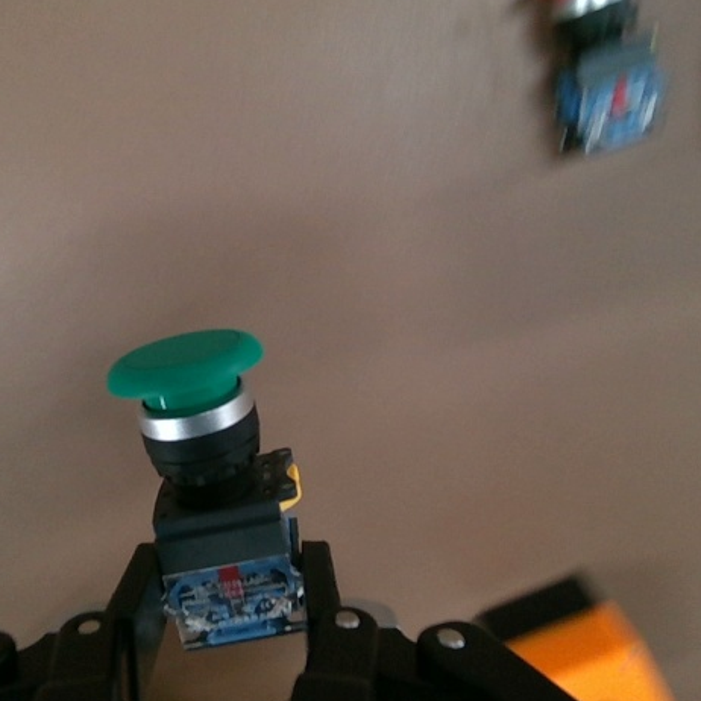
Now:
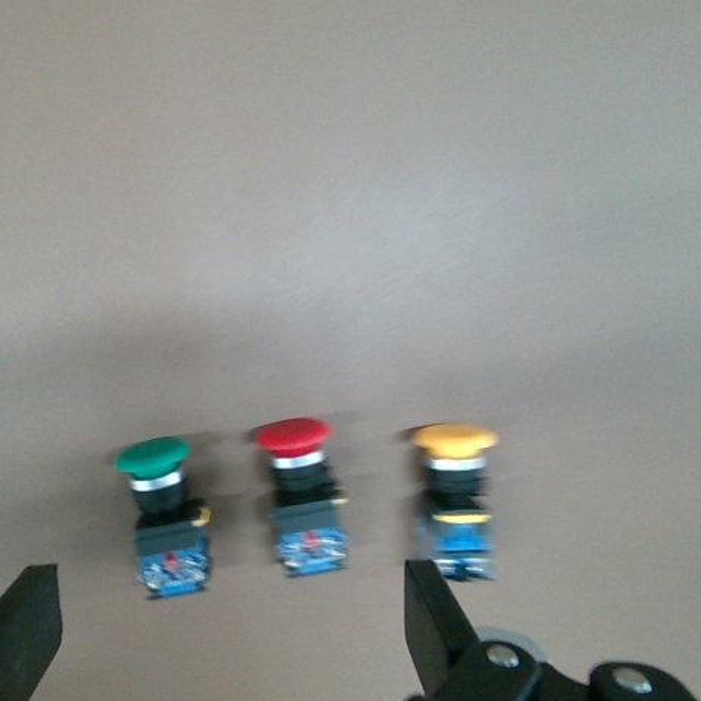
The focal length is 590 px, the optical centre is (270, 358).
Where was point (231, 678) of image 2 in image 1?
[510, 314]
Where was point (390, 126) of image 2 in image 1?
out of view
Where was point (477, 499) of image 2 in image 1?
out of view
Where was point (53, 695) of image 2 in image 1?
[322, 363]
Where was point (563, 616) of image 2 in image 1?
out of view
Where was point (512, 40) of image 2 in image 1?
out of view
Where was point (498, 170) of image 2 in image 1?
out of view
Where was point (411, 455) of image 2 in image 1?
out of view
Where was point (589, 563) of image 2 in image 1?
out of view
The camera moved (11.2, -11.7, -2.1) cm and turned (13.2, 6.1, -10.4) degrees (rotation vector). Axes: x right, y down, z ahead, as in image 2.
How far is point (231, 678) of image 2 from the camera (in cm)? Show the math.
Match in image 1: (510, 314)
Lens distortion: small
With the camera's turn undone = (510, 314) rotated by (-13.2, -6.1, 10.4) degrees = (435, 487)
Disparity in x = 435 - 231 = 204 px
Pixels from centre = 435 - 270 = 165 px
Depth = (focal length · move right - pixels from centre · move ahead) / disparity = (590 · 11.2 - 165 · (-2.1)) / 204 = (6608 - (-346.5)) / 204 = 6954.5 / 204 = 34.1 cm
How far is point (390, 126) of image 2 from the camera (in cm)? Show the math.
Match in image 1: out of view, so can't triangulate
Estimated depth ≈ 30.9 cm
